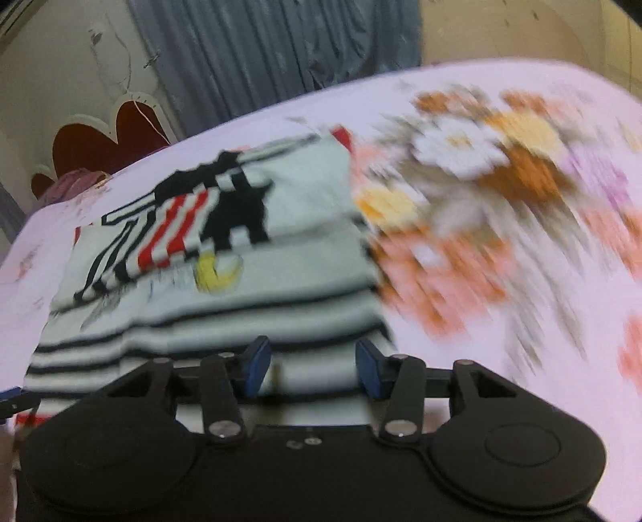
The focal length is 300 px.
> Between the spot at pixel (512,100) and the spot at pixel (494,355), which is at greater depth?
the spot at pixel (512,100)
> Does the spot at pixel (447,198) lie beyond 34 cm of the camera?
nope
> What's the camera depth reading for the spot at pixel (449,310)?
~17.7 cm
> The spot at pixel (426,97) is it farther from camera than the spot at pixel (230,113)?
nope
> How far does the spot at pixel (256,86) lie from the point of view of this shot?
~132.9 cm
